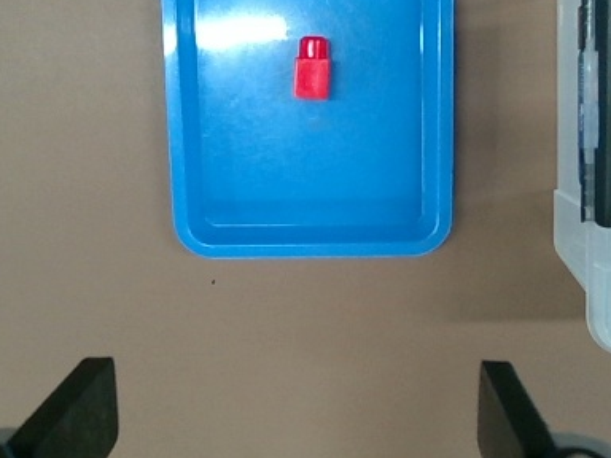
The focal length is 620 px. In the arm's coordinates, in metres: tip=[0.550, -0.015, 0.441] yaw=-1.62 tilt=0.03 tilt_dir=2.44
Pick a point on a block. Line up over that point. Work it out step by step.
Block: pixel (312, 70)
Spot straight below the gripper: (333, 178)
Offset right in the picture ≈ -0.016 m
Offset up in the picture ≈ 0.103 m
Picture right, in the arm's axes = (cos(yaw), sin(yaw)) = (cos(-1.62), sin(-1.62)) = (-0.049, -0.999)
Picture up, in the arm's axes = (-sin(yaw), cos(yaw)) = (0.999, -0.049)
Move = offset right * picture right + offset up * picture up = -0.016 * (-0.049, -0.999) + 0.103 * (0.999, -0.049) = (0.104, 0.011) m
Goal = tip + move = (0.550, -0.015) + (0.104, 0.011) = (0.654, -0.004) m
Distance to move = sqrt(0.104^2 + 0.011^2) = 0.105 m
Lined up already (within 0.02 m)? 0.105 >= 0.02, so no
